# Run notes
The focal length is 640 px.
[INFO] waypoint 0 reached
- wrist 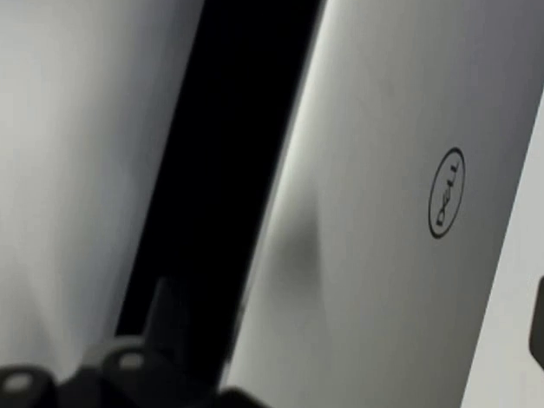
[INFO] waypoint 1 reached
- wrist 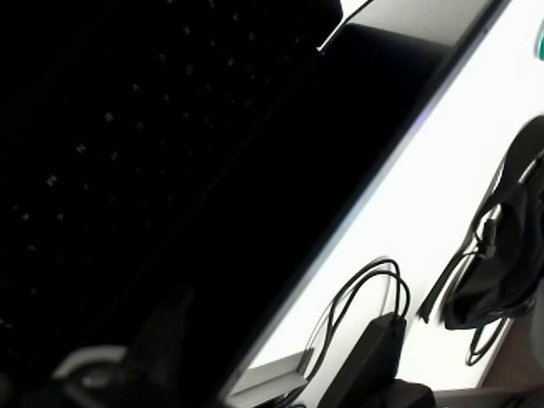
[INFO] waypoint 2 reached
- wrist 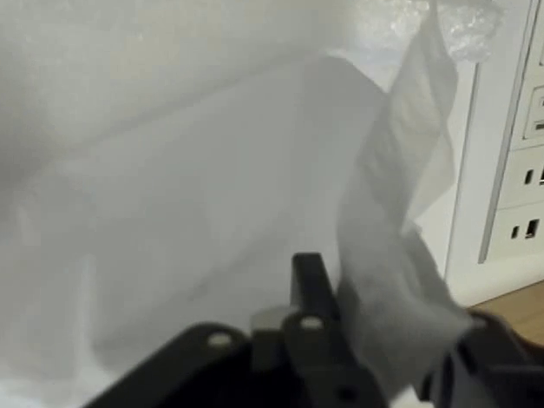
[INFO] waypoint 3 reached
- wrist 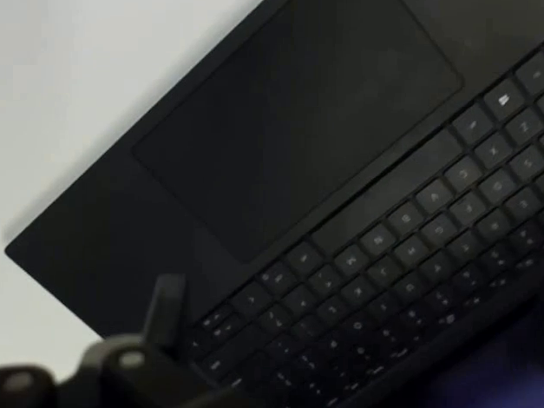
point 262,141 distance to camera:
338mm.
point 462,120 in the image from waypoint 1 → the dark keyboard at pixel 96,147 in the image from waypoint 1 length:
547mm.
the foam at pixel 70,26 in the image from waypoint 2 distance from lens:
197mm.
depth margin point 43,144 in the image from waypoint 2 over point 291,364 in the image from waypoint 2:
113mm.
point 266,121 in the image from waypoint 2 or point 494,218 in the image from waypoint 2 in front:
Point 266,121 in the image from waypoint 2.
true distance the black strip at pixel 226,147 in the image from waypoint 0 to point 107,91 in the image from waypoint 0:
37mm.
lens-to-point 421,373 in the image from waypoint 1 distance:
1095mm.
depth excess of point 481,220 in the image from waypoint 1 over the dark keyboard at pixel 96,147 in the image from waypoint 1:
698mm.
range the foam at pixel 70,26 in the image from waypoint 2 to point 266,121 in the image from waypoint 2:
71mm.
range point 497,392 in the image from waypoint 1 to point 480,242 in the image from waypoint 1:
254mm.
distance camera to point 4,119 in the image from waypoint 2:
218mm.
